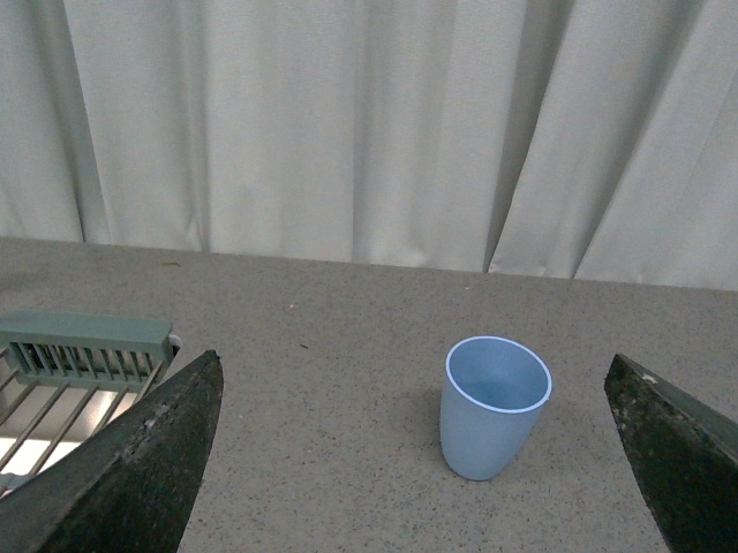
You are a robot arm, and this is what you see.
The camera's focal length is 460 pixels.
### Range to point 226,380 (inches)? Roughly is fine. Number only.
18

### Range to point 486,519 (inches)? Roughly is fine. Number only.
14

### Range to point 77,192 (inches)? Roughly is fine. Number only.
26

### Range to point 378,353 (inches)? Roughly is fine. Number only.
20

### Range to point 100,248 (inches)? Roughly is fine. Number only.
26

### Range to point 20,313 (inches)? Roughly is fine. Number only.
19

